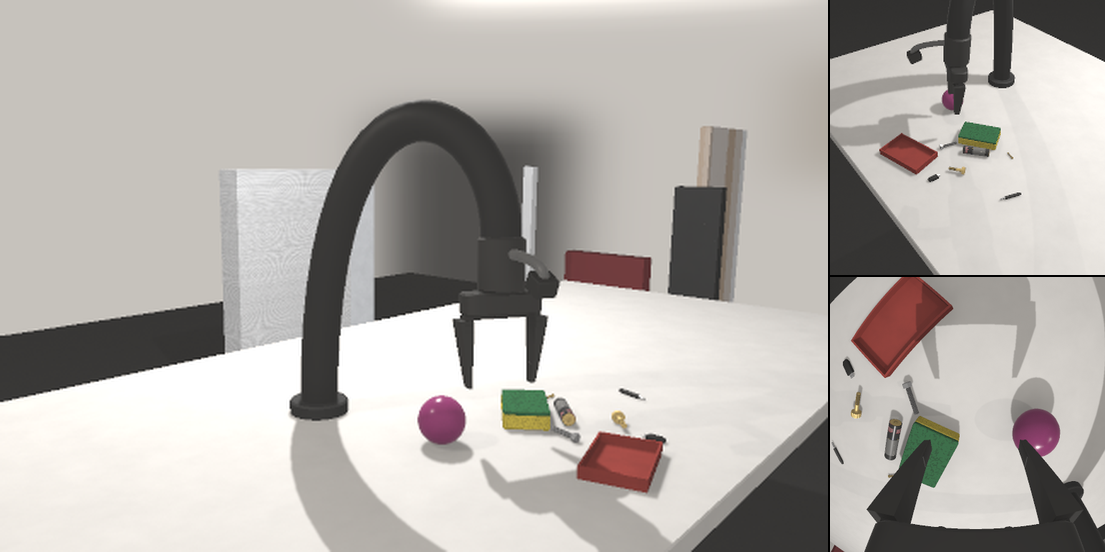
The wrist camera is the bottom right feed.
the sponge at (940, 447)/the spot at pixel (987, 326) farther from lens:
the sponge at (940, 447)
nearer of the ball at (1037, 430) and the bolt at (911, 396):
the ball
the tray at (899, 323) z-depth:
7.5 in
distance camera to the plug at (848, 368):
8.2 in
distance camera to the battery at (892, 439):
9.3 in
depth reading for the spot at pixel (1095, 362):
7.9 in
the spot at pixel (1103, 391) distance to camera:
8.5 in
3D distance between the sponge at (940, 447) and the battery at (892, 439):
3.1 in
